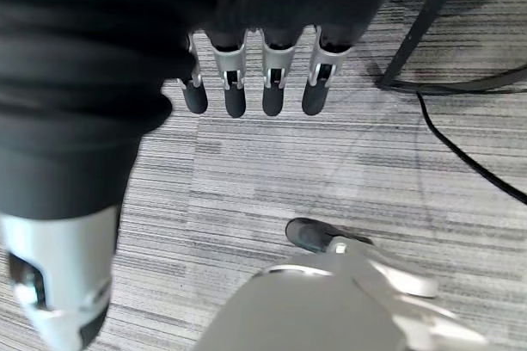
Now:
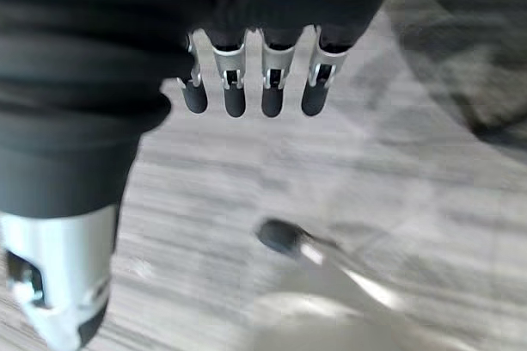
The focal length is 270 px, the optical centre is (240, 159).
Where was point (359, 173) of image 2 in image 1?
[285, 128]
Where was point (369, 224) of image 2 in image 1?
[295, 175]
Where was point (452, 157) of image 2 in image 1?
[367, 104]
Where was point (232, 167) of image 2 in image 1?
[173, 134]
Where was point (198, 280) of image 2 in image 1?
[149, 241]
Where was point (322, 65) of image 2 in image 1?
on the gripper
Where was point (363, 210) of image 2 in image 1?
[289, 162]
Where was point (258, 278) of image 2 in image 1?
[201, 234]
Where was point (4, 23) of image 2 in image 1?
on the gripper
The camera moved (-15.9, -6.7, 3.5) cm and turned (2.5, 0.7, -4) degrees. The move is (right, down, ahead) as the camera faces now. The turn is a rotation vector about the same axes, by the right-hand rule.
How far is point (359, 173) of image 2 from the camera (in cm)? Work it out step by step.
Match in image 1: (285, 128)
Lens distortion: small
Corrected for the turn = (285, 128) rotated by (-2.5, -0.7, 4) degrees = (283, 143)
Parallax in x = 283 - 359 = -76 px
Pixels from centre = 283 - 240 = 43 px
Depth = (focal length * move right - pixels from centre * move ahead) / parallax = (270 * (-15.9) - 43 * 3.5) / (-76) = (-4293 - 150.5) / (-76) = -4443.5 / (-76) = 58.5 cm
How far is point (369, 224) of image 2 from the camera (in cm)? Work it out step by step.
Match in image 1: (295, 175)
Lens distortion: small
Corrected for the turn = (295, 175) rotated by (-2.5, -0.7, 4) degrees = (290, 190)
Parallax in x = 290 - 369 = -79 px
Pixels from centre = 290 - 240 = 50 px
Depth = (focal length * move right - pixels from centre * move ahead) / parallax = (270 * (-15.9) - 50 * 3.5) / (-79) = (-4293 - 175) / (-79) = -4468 / (-79) = 56.6 cm
